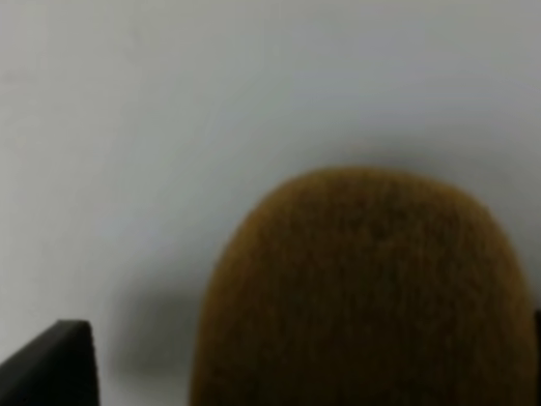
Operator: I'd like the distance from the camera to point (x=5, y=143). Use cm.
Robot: 13.3 centimetres
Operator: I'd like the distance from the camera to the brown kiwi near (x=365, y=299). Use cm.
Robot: 8.9 centimetres
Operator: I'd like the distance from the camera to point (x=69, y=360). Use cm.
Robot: 10.1 centimetres
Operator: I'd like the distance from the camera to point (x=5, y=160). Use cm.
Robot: 13.3 centimetres
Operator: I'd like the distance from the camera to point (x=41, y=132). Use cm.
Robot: 13.2 centimetres
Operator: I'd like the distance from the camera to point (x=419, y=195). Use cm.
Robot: 9.0 centimetres
